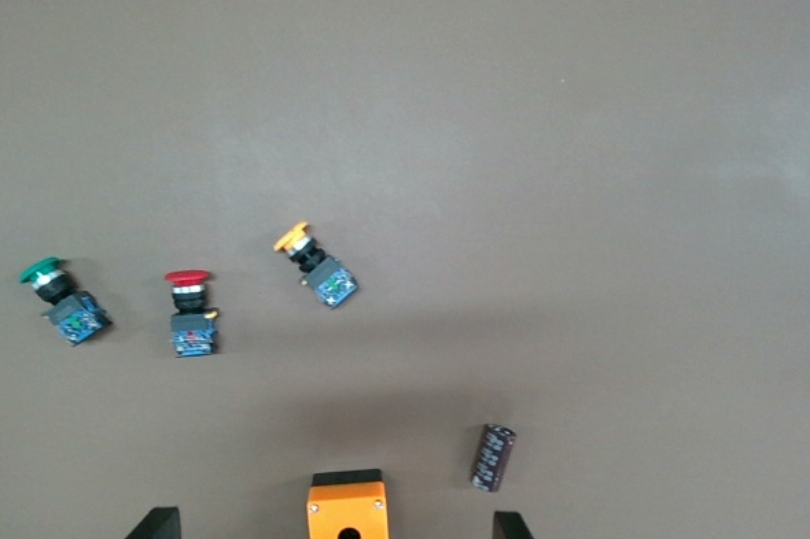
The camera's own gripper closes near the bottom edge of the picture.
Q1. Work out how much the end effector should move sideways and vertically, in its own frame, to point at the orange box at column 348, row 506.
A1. 0.5 in left; 5.5 in down

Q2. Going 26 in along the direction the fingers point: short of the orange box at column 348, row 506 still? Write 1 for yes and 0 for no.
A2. 0

